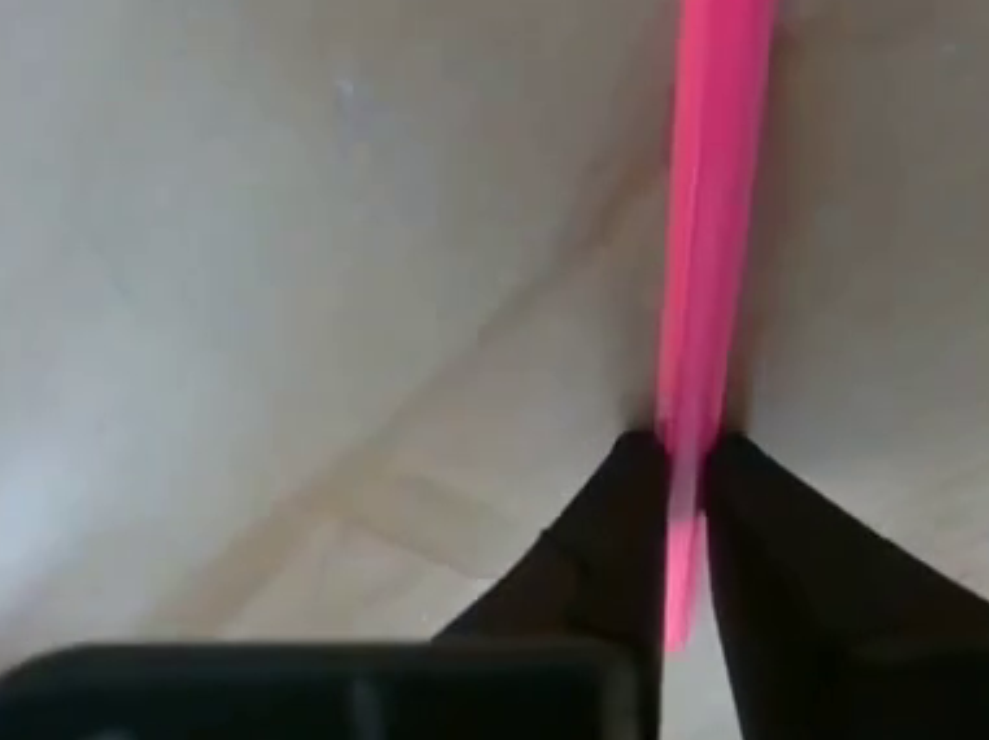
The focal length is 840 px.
Q1. Should the arm shift up or down, in the image from its camera, to be aimed at the long pink pencil at (717, 138)?
A1. up

